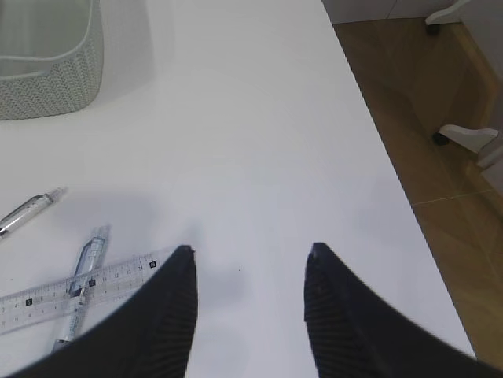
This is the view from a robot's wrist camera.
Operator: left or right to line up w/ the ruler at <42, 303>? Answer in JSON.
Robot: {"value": "left"}
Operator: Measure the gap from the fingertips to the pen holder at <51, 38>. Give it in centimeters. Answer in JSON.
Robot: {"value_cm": 42.8}
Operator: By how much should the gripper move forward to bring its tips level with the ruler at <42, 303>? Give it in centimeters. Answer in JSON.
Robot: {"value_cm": 14.6}
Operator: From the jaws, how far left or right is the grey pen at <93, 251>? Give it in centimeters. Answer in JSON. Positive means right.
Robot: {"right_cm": -13.1}
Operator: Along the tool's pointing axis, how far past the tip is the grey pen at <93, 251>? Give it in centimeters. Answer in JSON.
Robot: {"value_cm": 17.9}
